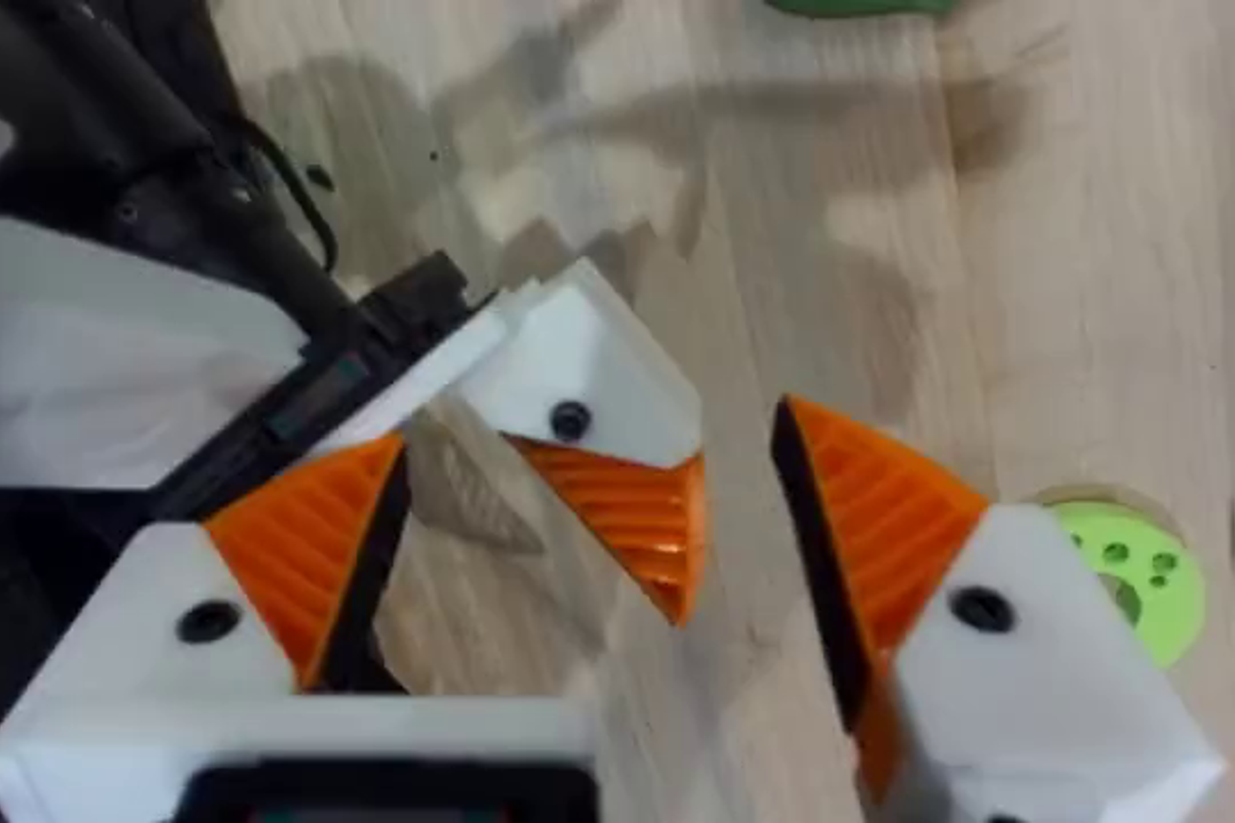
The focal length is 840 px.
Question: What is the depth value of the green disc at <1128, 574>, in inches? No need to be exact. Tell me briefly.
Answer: Measured from the camera, the green disc at <1128, 574> is 14 inches away.

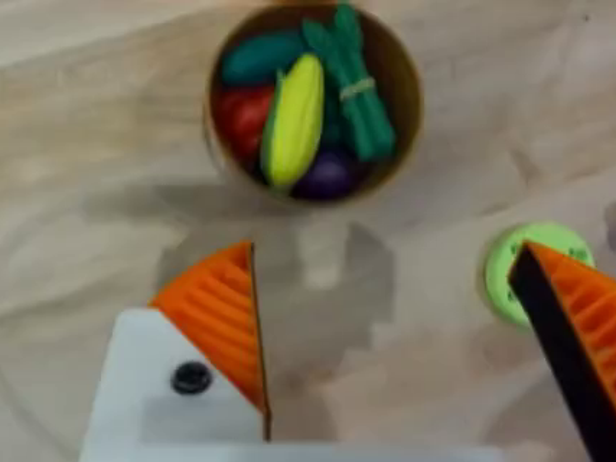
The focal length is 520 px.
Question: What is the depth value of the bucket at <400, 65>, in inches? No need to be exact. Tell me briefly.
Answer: Measured from the camera, the bucket at <400, 65> is 15 inches away.

